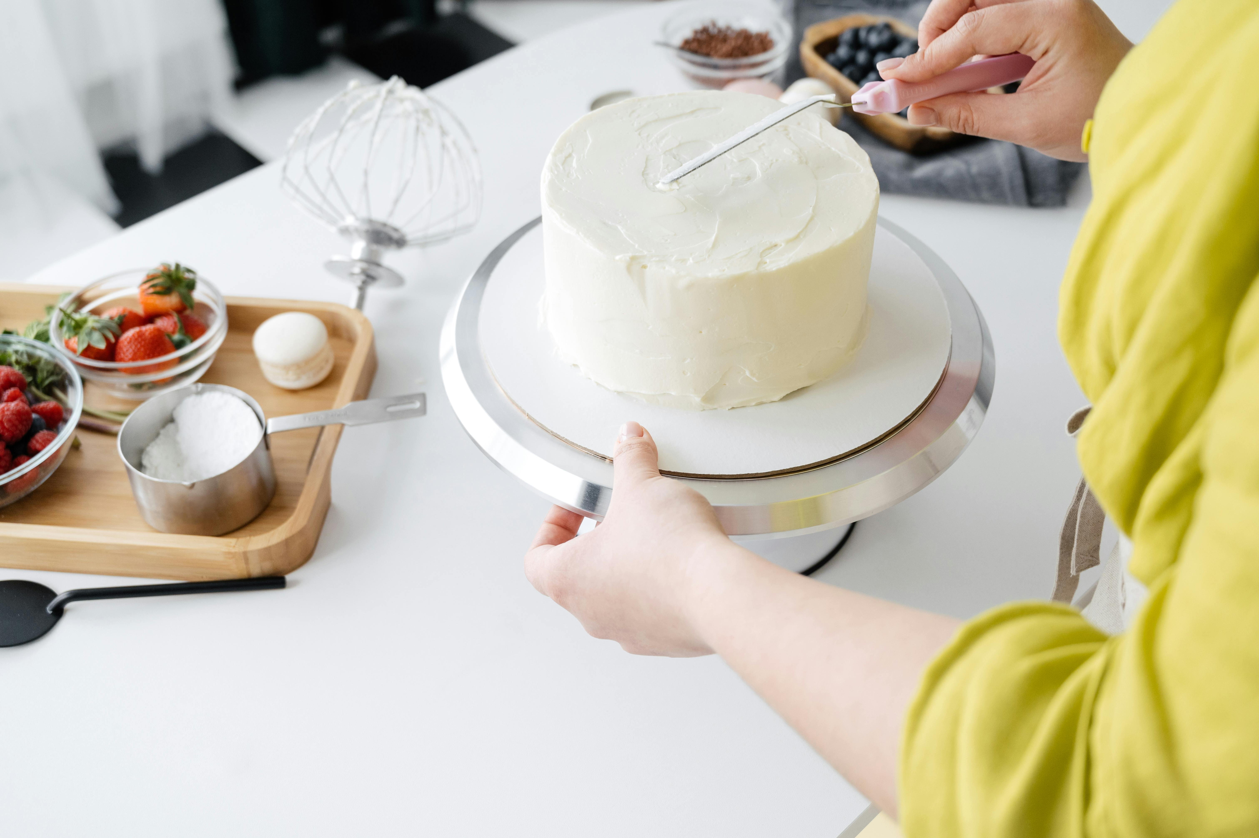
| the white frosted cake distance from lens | 23.2 inches |
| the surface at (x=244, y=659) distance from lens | 25.0 inches |
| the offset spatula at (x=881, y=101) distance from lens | 24.1 inches |
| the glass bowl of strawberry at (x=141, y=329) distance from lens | 29.3 inches |
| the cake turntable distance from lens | 23.6 inches |
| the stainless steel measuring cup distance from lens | 26.0 inches |
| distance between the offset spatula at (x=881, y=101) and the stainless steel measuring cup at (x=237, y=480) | 15.7 inches |
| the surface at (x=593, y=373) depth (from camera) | 25.0 inches |
